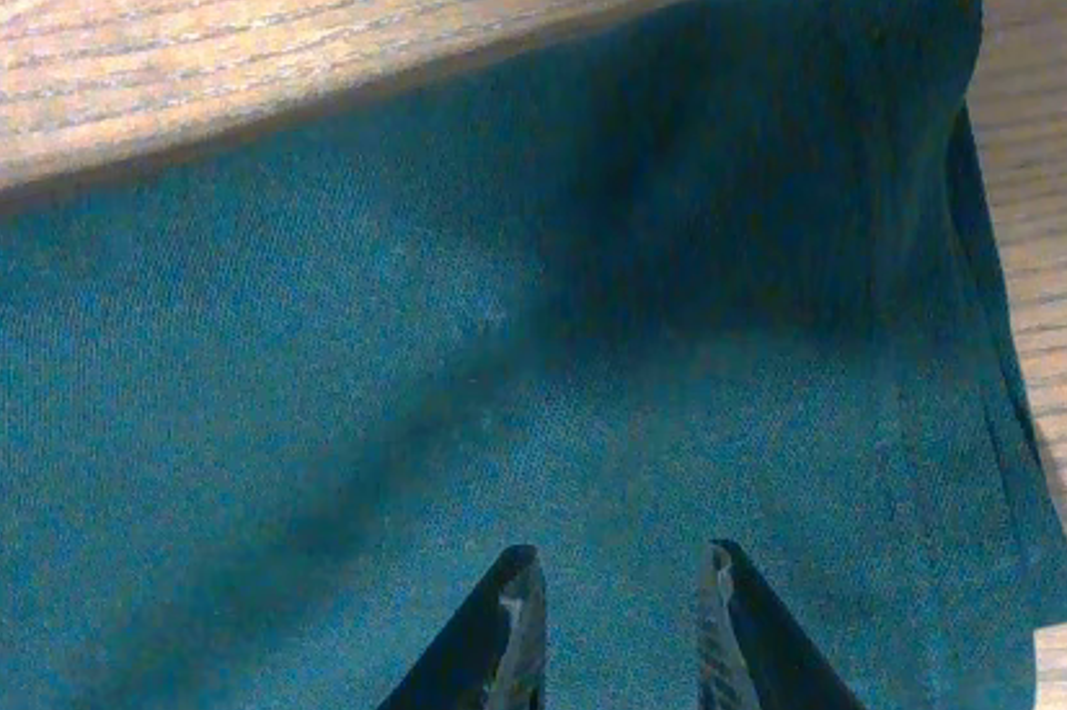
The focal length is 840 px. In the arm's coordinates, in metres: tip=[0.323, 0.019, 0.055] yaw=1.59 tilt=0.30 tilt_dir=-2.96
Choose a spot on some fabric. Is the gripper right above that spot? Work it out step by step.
Fabric: at (572, 308)
Where the gripper would land: (637, 446)
Error right in the picture ≈ -0.012 m
Error up in the picture ≈ 0.025 m
Picture right, in the arm's axes = (cos(yaw), sin(yaw)) = (cos(1.59), sin(1.59)) = (-0.019, 1.000)
Picture up, in the arm's axes = (-sin(yaw), cos(yaw)) = (-1.000, -0.019)
Move = error right · picture right + error up · picture up = -0.012 · (-0.019, 1.000) + 0.025 · (-1.000, -0.019) = (-0.025, -0.012) m
Target = tip + move = (0.323, 0.019) + (-0.025, -0.012) = (0.298, 0.007) m
Length of the move = √((-0.025)² + (-0.012)²) = 0.028 m
Lined up (within 0.02 m)? 0.028 ≥ 0.02, so no
